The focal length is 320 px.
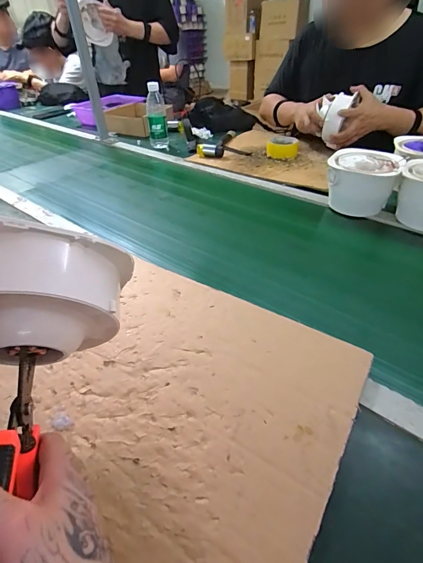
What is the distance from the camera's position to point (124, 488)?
0.932ft

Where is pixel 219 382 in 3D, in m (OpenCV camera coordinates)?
(0.009, 0.113, 0.362)

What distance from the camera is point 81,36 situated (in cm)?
134.5

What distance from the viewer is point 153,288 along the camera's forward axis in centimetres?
49.6

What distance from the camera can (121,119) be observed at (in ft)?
3.93

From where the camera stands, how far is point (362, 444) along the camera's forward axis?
1.021ft

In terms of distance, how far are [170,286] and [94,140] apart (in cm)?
93.6

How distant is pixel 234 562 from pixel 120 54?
176.8 cm

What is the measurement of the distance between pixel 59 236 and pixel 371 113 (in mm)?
962

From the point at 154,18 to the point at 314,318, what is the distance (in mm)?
1556

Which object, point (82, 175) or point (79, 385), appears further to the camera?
point (82, 175)

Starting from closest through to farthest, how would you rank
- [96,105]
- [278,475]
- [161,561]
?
[161,561]
[278,475]
[96,105]

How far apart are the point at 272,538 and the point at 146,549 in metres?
0.10

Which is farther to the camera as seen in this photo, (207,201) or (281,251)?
(207,201)

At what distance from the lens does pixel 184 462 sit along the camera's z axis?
299mm

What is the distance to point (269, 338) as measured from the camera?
40.4cm

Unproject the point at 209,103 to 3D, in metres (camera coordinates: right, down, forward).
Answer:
(-0.006, -0.665, 1.205)

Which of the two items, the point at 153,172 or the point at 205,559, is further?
the point at 153,172

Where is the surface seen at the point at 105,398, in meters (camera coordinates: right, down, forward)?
(-0.115, 0.128, 0.352)

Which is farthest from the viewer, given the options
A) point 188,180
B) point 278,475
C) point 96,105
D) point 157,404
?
point 96,105

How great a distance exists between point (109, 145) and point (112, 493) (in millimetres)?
1132

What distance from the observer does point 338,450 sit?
0.30m

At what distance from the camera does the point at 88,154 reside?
1.08 meters
